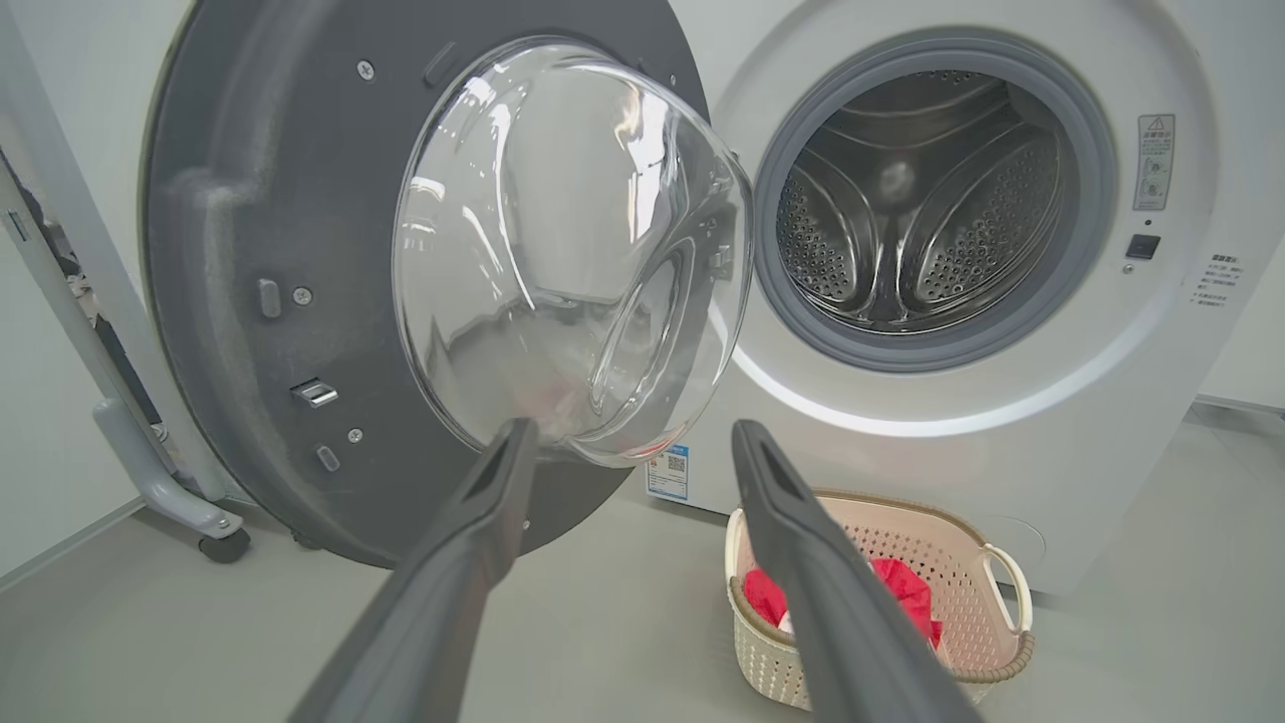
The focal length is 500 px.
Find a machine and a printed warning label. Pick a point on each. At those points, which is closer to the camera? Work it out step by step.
Machine: at (908, 385), depth ≈ 55.5 cm
Printed warning label: at (1152, 124), depth ≈ 37.5 cm
Compare the depths: 37.5 < 55.5
Answer: printed warning label
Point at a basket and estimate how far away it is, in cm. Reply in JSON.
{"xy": [904, 530], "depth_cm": 58.7}
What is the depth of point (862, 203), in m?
0.814
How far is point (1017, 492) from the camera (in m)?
0.543
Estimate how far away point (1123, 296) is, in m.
0.437
